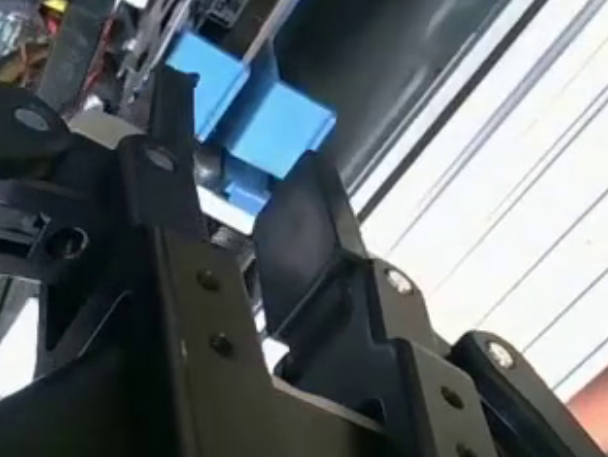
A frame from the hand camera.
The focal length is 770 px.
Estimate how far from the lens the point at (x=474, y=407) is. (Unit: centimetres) I'd say 10.0 cm.
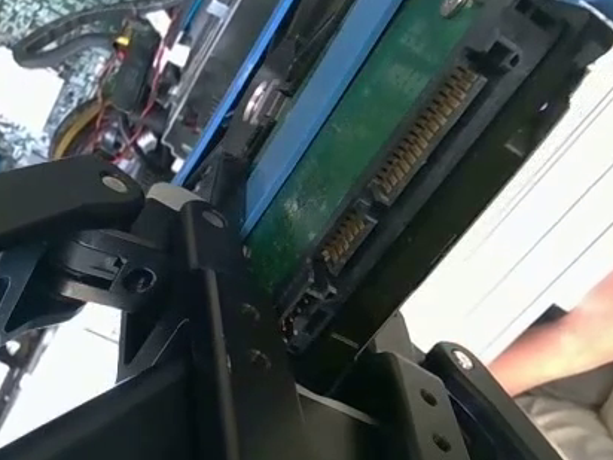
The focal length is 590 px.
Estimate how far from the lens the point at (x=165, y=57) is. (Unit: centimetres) I'd say 31.3 cm.
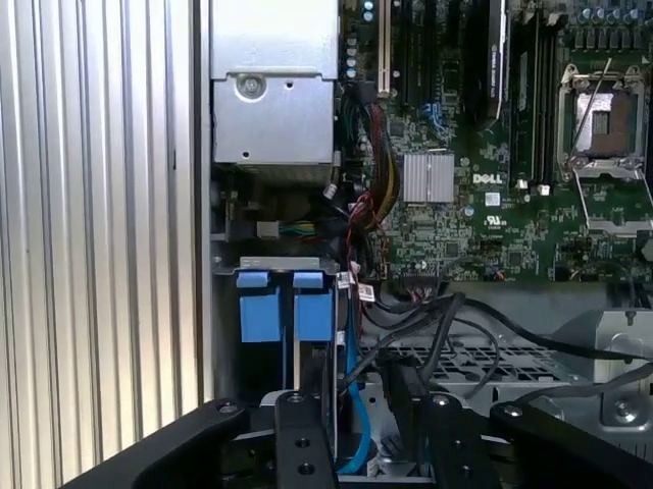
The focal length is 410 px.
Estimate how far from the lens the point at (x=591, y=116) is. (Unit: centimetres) I'd say 35.5 cm.
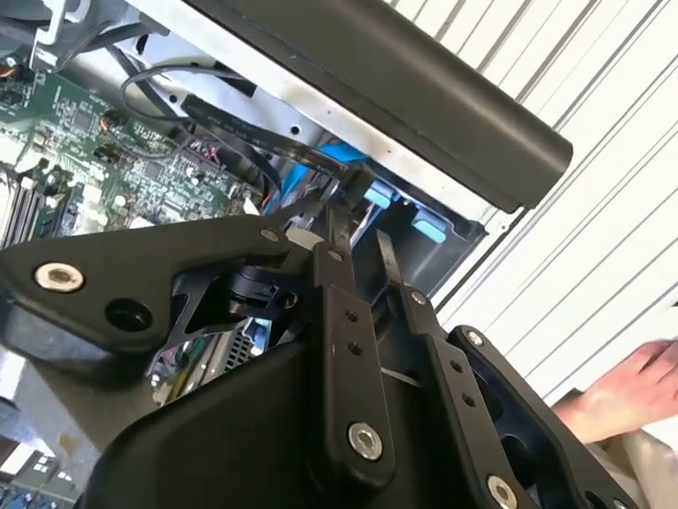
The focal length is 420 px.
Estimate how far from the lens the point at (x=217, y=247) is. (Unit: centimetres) I'd say 9.6 cm.
